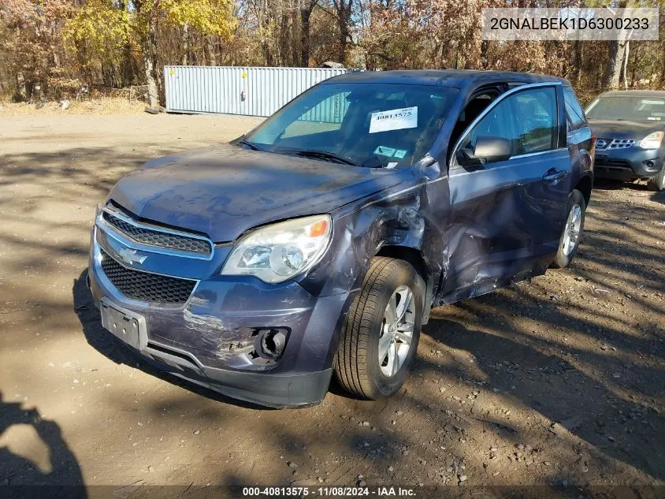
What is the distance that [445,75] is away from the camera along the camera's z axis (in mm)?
4195

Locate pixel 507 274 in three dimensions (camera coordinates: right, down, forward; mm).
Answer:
(1331, 191, 4366)

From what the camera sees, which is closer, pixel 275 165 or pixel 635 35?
pixel 275 165

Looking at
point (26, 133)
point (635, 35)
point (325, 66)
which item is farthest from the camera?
point (325, 66)

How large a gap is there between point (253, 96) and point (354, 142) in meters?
21.4

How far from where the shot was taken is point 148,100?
3015cm

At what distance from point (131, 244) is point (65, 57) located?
32.9 meters

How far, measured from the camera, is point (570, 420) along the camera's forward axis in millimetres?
3214

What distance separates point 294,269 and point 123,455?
1.25 m

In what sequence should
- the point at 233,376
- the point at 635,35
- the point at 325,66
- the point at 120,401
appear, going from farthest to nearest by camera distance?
the point at 325,66 > the point at 635,35 > the point at 120,401 > the point at 233,376

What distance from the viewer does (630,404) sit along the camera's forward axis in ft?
11.2

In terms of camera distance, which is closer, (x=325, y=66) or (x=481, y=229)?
(x=481, y=229)

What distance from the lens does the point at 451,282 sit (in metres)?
3.77

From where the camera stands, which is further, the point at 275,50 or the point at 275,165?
the point at 275,50

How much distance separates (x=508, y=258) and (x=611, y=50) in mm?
19184

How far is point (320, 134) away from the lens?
4.04m

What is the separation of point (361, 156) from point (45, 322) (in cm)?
253

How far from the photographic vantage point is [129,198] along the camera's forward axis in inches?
126

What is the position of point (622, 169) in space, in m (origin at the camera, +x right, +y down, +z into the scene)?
(4.67, -1.28, 9.26)

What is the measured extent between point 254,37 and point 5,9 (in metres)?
14.5

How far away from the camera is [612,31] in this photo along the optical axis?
20461 mm

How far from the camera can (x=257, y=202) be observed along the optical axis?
286 cm

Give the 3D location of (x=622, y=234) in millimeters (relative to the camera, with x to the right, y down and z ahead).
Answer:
(3515, -182, 6978)
